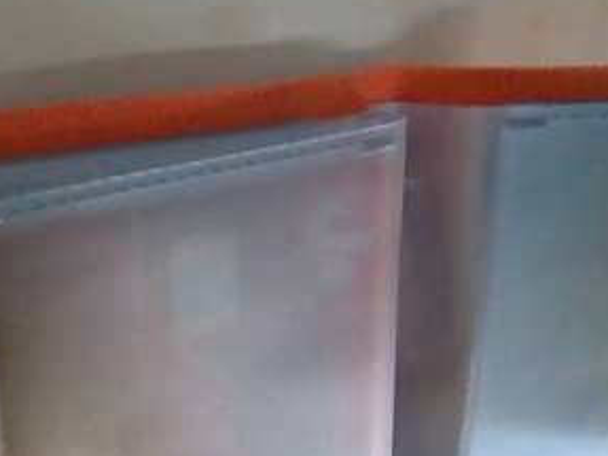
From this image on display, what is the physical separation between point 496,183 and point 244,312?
0.035 meters

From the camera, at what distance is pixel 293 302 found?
9.6cm

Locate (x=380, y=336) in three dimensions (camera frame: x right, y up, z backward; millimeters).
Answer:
(9, -14, -106)

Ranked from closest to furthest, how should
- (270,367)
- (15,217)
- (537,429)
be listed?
(15,217)
(270,367)
(537,429)

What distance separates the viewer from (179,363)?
87 mm

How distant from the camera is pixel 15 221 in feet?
0.238

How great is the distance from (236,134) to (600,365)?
2.58 inches

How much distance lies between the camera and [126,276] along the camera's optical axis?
8.1cm

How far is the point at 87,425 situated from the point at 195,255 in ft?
0.068

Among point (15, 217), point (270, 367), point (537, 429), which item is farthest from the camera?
point (537, 429)

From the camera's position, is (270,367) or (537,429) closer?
(270,367)

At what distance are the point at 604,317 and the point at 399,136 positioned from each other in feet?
0.135

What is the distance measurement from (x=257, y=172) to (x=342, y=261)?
0.017m

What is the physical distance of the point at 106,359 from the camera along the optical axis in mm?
81

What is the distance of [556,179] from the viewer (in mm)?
110

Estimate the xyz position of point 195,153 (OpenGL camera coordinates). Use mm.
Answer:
(-11, 7, -85)

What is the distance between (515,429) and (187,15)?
70mm

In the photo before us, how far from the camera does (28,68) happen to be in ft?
0.259

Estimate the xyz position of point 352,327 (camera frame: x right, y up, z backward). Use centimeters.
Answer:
(0.6, -1.2, -10.2)

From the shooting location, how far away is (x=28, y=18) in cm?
7.8

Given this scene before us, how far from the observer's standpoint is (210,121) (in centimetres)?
9.0

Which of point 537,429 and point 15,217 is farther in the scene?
point 537,429

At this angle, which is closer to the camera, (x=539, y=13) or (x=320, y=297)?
(x=320, y=297)
